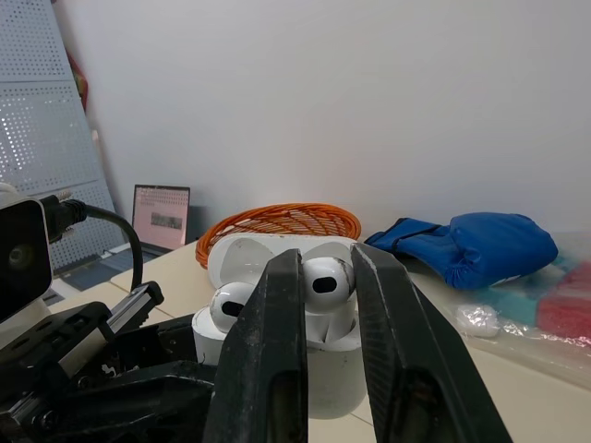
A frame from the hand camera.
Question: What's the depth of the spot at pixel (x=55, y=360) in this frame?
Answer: 12.9 centimeters

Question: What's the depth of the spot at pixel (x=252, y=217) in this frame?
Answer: 75.1 centimeters

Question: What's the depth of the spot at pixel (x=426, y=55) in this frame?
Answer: 58.1 centimeters

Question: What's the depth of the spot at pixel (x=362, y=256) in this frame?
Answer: 8.8 centimeters

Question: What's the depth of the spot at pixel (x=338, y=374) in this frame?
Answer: 10.6 centimeters

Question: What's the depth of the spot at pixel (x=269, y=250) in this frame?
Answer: 11.9 centimeters

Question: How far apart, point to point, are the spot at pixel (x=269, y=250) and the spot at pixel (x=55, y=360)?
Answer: 8.8 centimeters

